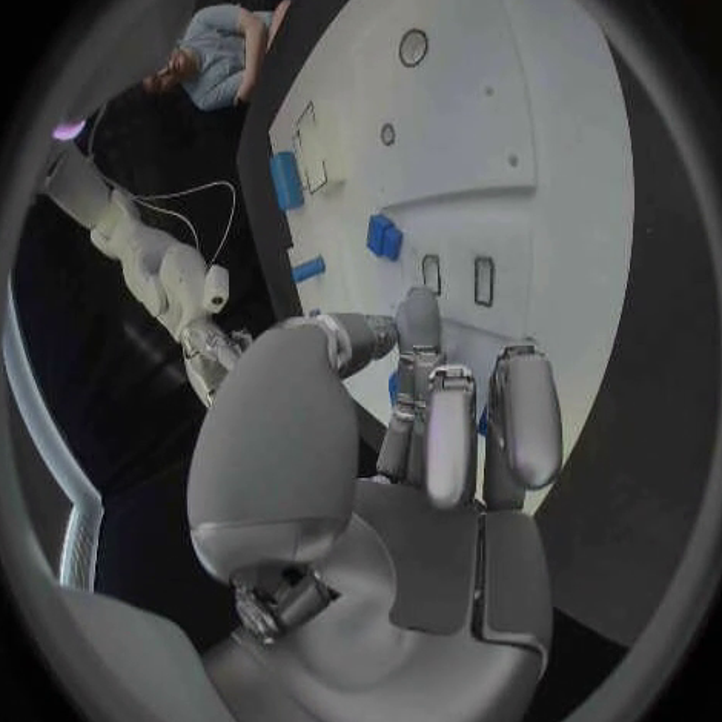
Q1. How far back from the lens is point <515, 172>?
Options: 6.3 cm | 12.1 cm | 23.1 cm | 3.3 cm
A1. 6.3 cm

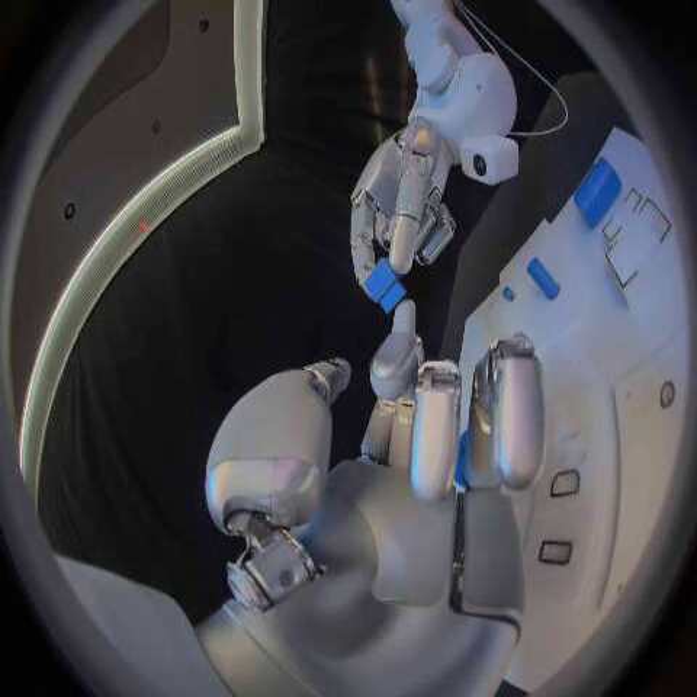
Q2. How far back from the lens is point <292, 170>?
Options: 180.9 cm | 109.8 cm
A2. 109.8 cm

